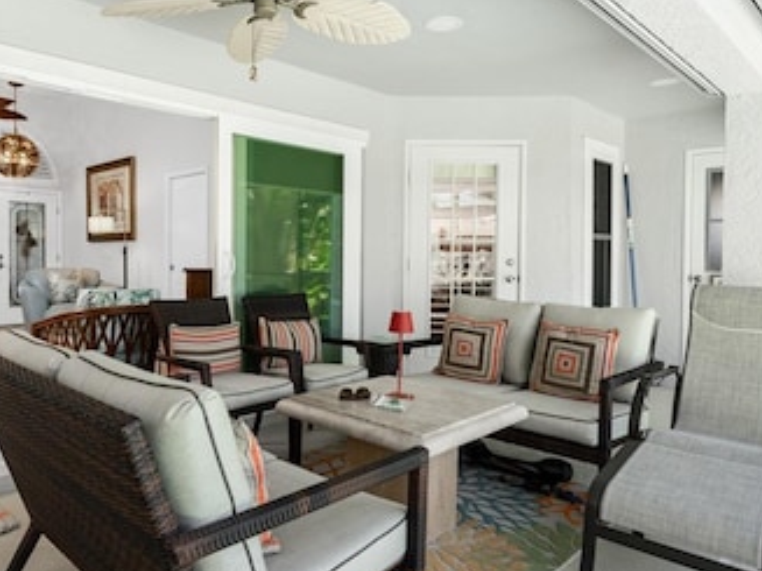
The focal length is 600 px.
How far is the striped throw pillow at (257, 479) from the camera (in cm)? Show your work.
Edge pixels: (243, 420), (272, 555)
Real span ≈ 36.8 cm
Span in pixels = √((272 - 243)² + (555 - 420)²) = 138 px
Distance from the camera = focal length × real span / span in pixels = 600 × 36.8 / 138 = 160.0 cm
